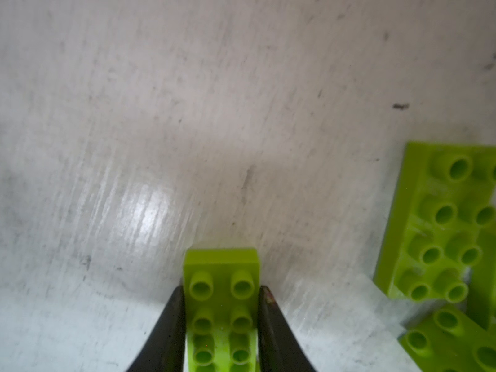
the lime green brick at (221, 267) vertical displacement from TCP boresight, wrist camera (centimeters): 2.0 up
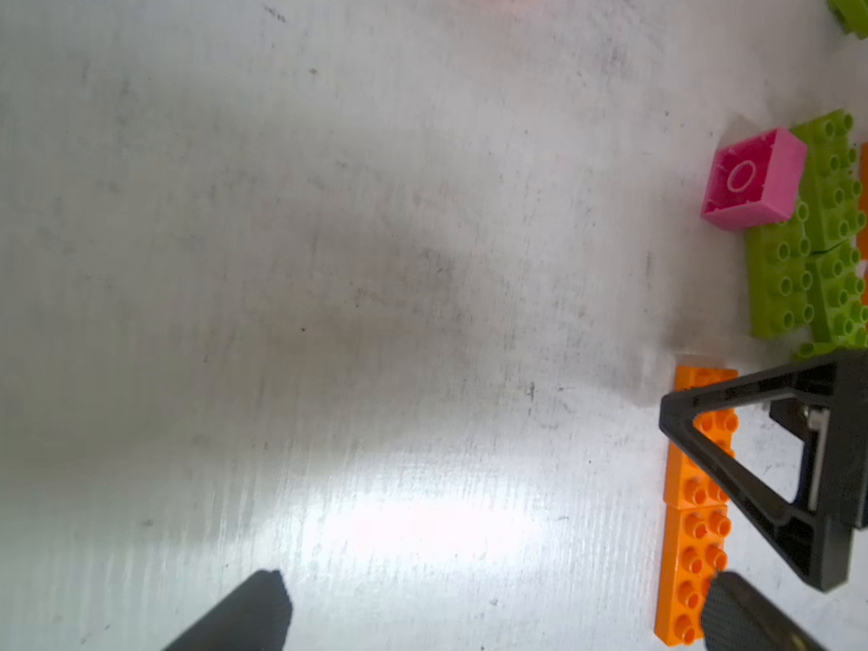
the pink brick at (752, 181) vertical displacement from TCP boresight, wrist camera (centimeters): 6.5 up
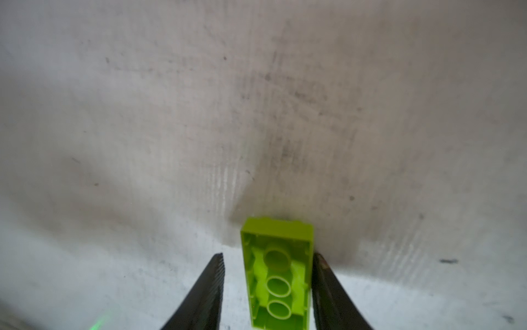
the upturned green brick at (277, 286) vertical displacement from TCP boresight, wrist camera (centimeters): 0.4 down
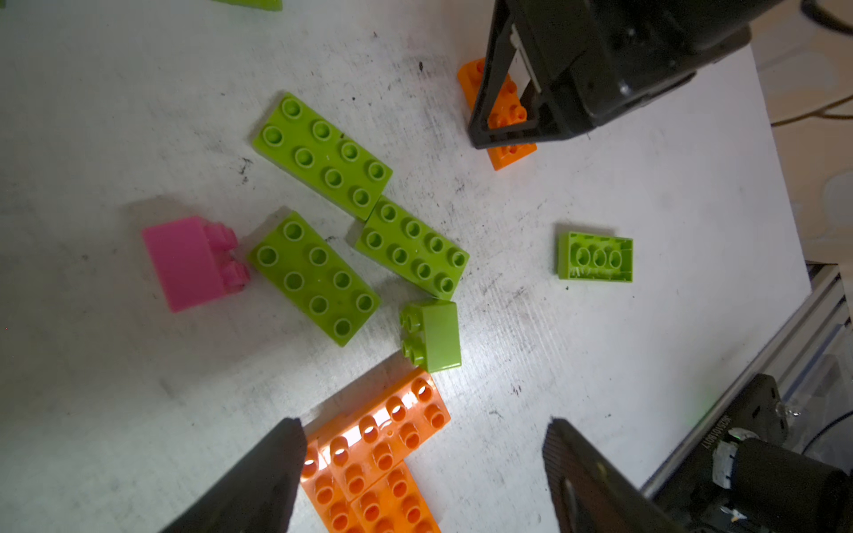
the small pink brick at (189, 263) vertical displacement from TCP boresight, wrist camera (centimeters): 3.7 up
